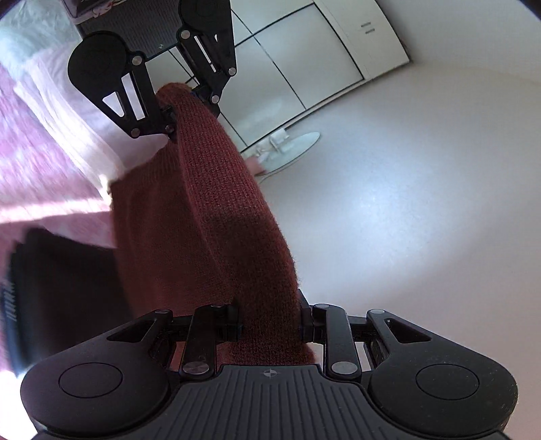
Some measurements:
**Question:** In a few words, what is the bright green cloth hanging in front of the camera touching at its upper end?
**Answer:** The cloth is rust-red, not green; a black gripper.

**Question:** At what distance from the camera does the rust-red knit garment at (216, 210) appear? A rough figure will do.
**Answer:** 12 centimeters.

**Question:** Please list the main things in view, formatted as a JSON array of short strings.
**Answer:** ["cloth", "black gripper parts", "pink patterned fabric", "pale panelled surface", "small round surface", "dark object"]

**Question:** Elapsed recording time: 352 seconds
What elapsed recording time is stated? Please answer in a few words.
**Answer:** 352 seconds

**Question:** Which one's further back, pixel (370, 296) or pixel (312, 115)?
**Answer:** Pixel (312, 115).

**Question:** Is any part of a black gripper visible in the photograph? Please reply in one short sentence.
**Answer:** Yes, black gripper parts are visible.

